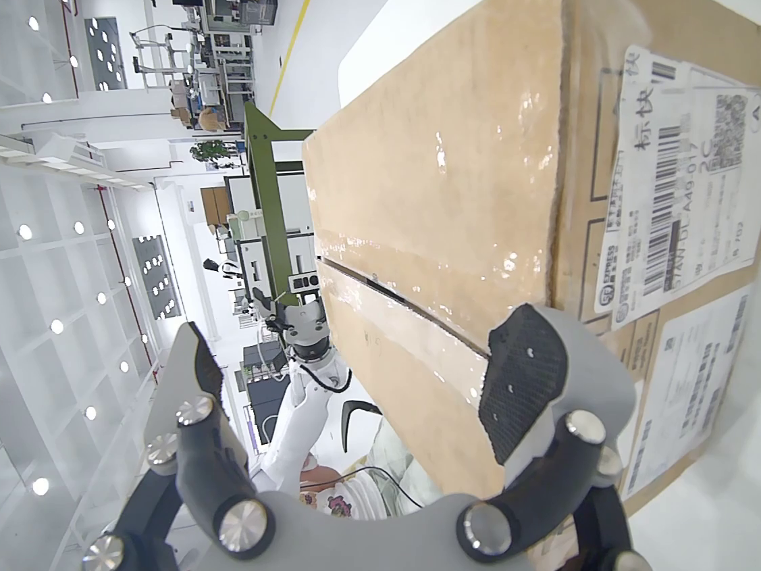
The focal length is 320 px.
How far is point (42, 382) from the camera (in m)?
4.205
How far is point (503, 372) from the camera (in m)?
0.092
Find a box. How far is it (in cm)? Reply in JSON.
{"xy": [468, 188], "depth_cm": 10.9}
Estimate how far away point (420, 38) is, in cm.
36.5
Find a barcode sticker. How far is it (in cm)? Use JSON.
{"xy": [697, 138], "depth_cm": 9.4}
